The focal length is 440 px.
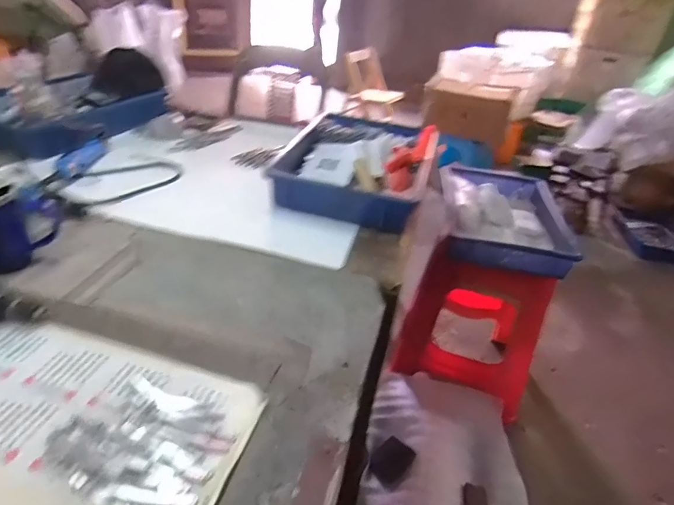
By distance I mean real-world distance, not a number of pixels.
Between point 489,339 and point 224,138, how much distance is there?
3.658 feet

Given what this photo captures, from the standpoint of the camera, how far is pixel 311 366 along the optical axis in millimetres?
512

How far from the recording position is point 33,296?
53.8 centimetres

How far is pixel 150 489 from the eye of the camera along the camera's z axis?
374 mm

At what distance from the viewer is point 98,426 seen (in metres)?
0.418

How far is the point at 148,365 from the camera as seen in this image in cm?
48.9

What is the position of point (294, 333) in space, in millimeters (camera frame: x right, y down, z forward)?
(-55, 103, 556)

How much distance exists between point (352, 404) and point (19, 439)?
325 millimetres

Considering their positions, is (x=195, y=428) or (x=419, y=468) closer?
(x=195, y=428)

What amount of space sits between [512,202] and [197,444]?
3.834 ft

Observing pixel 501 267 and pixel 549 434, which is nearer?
pixel 501 267

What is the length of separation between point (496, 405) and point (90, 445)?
1.065 metres

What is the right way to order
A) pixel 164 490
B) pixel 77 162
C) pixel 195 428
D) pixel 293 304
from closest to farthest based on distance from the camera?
pixel 164 490, pixel 195 428, pixel 293 304, pixel 77 162

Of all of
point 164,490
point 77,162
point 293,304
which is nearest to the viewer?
point 164,490

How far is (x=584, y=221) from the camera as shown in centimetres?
257.9

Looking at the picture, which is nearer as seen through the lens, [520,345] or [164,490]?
[164,490]

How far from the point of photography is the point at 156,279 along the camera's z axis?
0.629 meters

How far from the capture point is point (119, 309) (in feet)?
1.855

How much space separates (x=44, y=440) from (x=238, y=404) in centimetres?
18.1

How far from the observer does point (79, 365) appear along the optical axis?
48.2 cm

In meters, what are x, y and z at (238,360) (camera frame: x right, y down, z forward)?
(-0.117, 0.127, 0.513)

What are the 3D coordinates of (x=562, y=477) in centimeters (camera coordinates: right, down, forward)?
(58.7, 58.7, 115.5)

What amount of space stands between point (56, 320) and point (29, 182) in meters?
0.368
